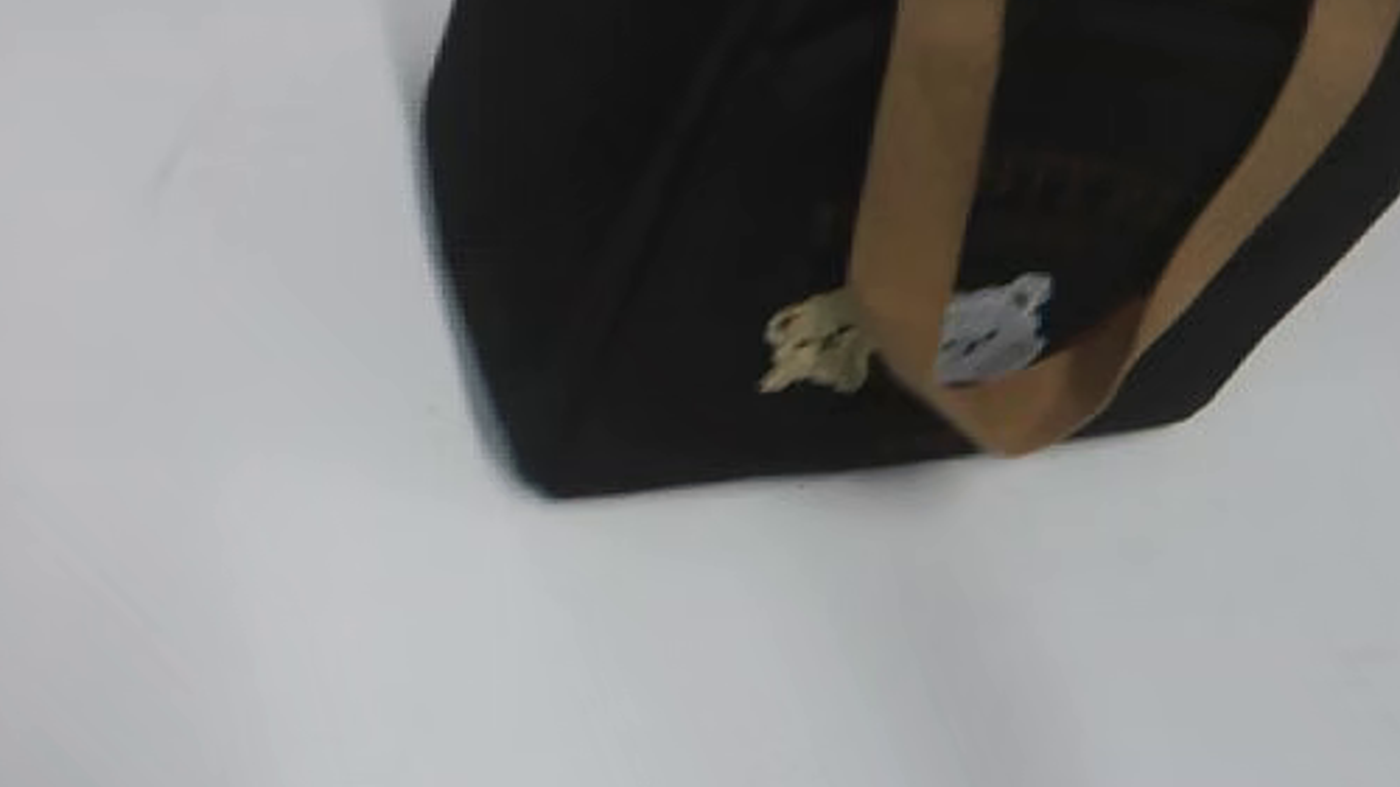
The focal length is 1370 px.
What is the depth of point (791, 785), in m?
0.330
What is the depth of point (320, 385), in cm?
35.7
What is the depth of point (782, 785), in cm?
32.9
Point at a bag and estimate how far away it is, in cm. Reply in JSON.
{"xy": [614, 233], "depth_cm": 28.1}
